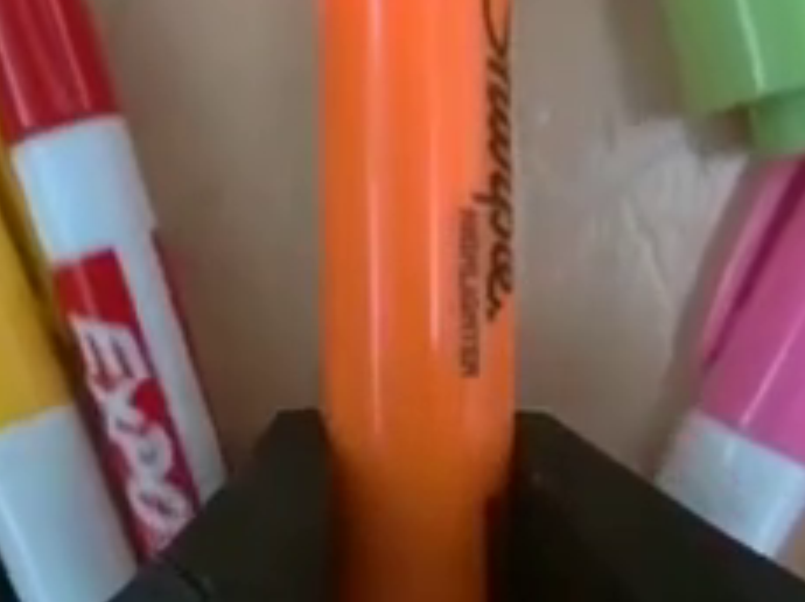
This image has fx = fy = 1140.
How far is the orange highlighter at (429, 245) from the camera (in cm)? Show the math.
Physical size ≈ 1.6 cm
Edges: (322, 247), (511, 245)
Size in pixels = sqrt((511 - 322)^2 + (247 - 245)^2) = 189 px
Distance = focal length * physical size / size in pixels = 1140 * 1.6 / 189 = 9.7 cm
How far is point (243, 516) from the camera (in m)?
0.082
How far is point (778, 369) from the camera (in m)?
0.100
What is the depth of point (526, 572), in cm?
9.1
